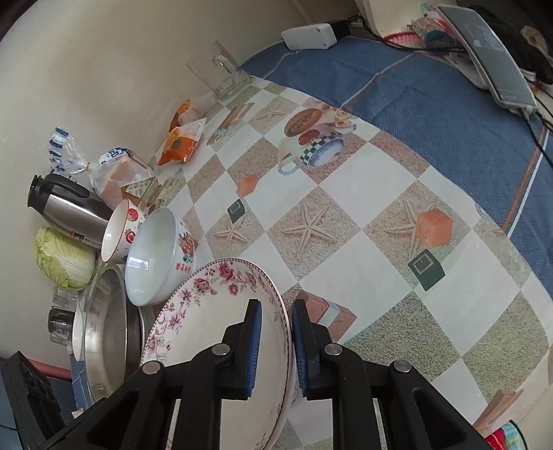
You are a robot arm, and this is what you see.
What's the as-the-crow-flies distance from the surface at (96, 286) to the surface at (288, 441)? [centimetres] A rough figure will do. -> around 37 centimetres
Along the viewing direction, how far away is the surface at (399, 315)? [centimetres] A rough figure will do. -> around 13 centimetres
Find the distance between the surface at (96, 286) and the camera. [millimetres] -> around 293 millimetres
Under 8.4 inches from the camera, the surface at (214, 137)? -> no
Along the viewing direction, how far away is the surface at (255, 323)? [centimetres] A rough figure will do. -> around 10 centimetres
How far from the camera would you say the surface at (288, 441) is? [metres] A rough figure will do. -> around 0.12 metres
